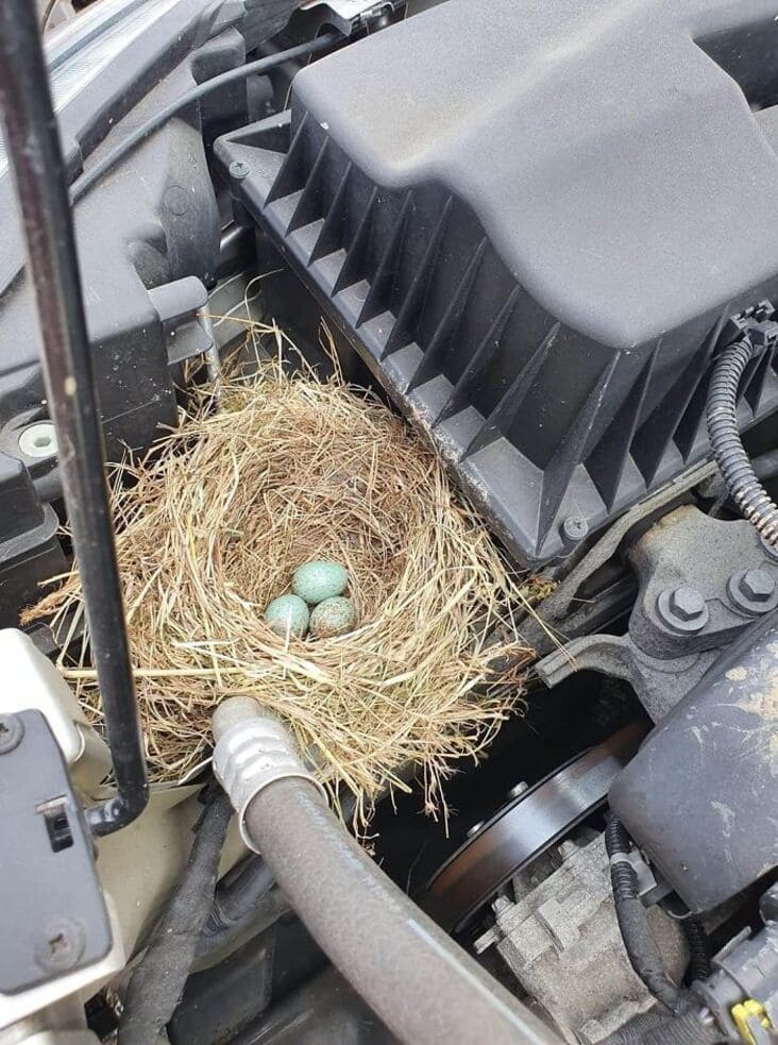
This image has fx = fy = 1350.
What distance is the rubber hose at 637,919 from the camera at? It's 23.2 in away.
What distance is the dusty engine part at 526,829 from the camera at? It's 25.7 in away.
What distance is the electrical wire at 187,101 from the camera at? It's 26.9 in away.
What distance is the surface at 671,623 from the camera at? It's 25.3 in away.
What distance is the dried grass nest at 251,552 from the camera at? It's 28.6 in away.
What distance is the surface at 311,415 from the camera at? It's 28.5 in away.
